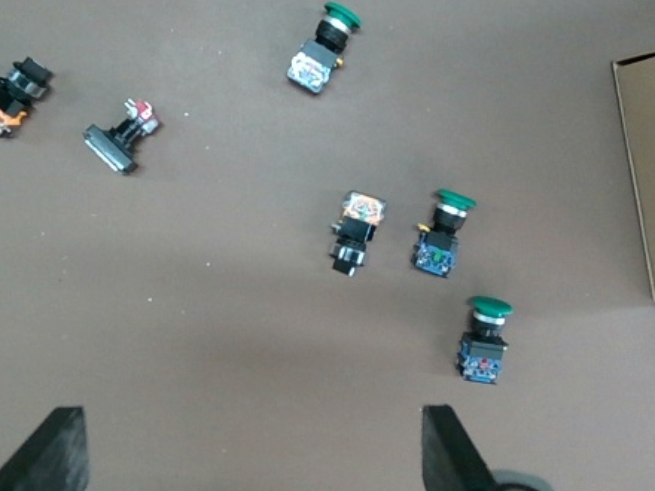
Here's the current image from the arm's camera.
If you stretched a string from pixel 349,214 straight to pixel 358,216, how long would it be? [mm] No need to be exact. Don't use digits.

eight millimetres

depth from camera for pixel 358,216
[mm] No need to be exact. Don't use digits.

five hundred thirty-six millimetres

Work out how far pixel 378,226 is from the camera's viewpoint. [mm] No need to be exact. Don't use digits.

five hundred sixty-two millimetres

Depth to pixel 212,460, please. [mm] No need to be exact. Don't use digits.

five hundred eighty-six millimetres

